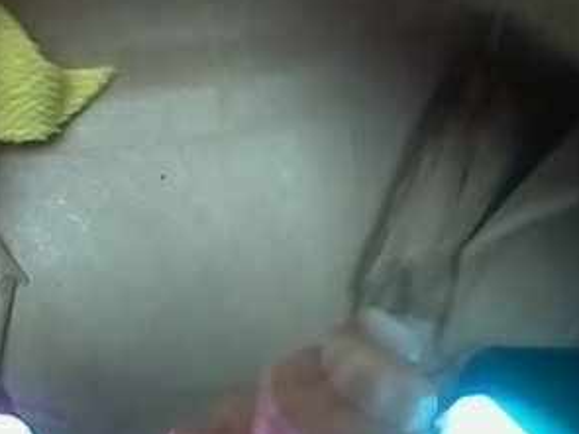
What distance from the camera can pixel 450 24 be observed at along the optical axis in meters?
0.15

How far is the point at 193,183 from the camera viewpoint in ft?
0.48

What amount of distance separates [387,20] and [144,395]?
10.3 cm

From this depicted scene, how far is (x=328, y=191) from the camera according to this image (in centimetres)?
15.3

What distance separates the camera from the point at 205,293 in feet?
0.49

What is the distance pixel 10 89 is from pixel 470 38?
0.349ft

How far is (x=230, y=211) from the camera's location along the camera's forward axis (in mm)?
150

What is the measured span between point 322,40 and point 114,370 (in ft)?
0.29

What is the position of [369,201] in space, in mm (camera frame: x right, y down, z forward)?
(19, -4, 154)

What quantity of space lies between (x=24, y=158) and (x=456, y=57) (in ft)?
0.34

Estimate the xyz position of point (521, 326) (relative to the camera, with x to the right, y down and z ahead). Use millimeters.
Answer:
(55, 26, 161)

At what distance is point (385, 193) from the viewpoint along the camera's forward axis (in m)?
0.15

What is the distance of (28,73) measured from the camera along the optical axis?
0.13 meters

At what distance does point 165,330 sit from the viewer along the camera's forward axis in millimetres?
147

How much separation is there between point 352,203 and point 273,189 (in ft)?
0.06

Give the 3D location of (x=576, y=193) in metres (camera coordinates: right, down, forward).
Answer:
(0.069, -0.006, 0.162)

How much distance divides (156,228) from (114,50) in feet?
0.14

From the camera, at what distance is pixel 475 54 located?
157 mm
